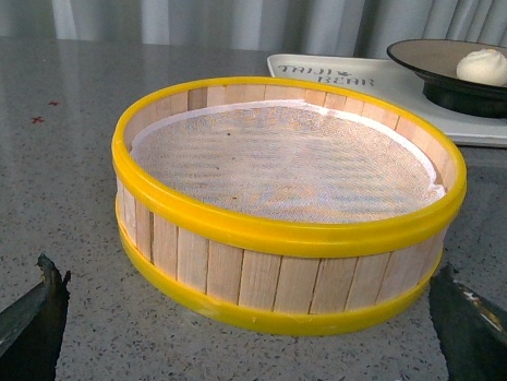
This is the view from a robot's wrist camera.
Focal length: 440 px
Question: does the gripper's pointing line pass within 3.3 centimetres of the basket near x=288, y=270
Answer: no

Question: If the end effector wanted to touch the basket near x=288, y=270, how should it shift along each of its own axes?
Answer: right by 3.0 centimetres, down by 6.0 centimetres, forward by 8.0 centimetres

